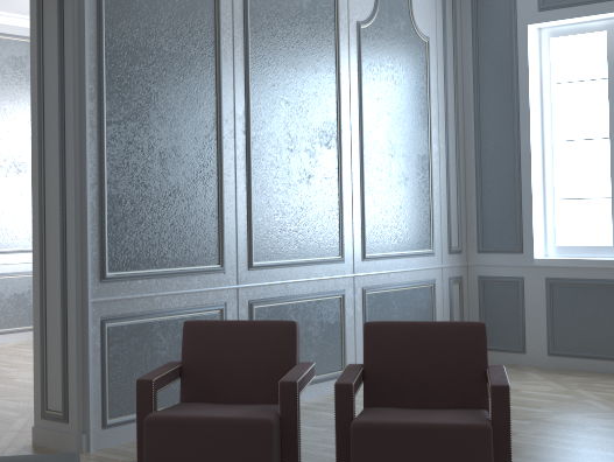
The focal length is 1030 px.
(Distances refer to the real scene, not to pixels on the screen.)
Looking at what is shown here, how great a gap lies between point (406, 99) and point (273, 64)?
1.32 m

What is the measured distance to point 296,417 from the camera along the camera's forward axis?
11.6 feet

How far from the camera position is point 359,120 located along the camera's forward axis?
20.4 feet

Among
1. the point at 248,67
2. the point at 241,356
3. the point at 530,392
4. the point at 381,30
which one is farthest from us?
the point at 381,30

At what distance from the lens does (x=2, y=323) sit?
8493 mm

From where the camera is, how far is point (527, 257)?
6925 mm

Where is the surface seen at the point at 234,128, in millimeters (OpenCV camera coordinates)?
(-376, -530, 5340)

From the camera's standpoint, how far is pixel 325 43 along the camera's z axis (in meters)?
5.95

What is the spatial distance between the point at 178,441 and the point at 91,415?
1.23 m

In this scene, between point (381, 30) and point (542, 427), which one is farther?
point (381, 30)

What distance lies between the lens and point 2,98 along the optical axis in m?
8.47

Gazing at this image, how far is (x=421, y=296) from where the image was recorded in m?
6.73

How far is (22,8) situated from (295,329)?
5366 mm

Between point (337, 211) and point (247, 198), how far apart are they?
0.79 meters

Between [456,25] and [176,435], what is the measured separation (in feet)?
14.5

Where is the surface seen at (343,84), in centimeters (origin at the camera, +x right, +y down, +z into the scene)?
(21, -86, 608)

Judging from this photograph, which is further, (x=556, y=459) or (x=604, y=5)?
(x=604, y=5)

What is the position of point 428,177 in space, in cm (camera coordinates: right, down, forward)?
(79, -35, 681)

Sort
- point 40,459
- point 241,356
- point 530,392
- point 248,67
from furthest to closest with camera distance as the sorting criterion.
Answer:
point 530,392 > point 248,67 > point 241,356 > point 40,459

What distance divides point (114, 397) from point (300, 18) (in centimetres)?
237

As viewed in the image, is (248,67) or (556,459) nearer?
(556,459)

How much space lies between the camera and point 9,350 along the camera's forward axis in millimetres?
8063

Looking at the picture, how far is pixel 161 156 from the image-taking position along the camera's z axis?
4.92m
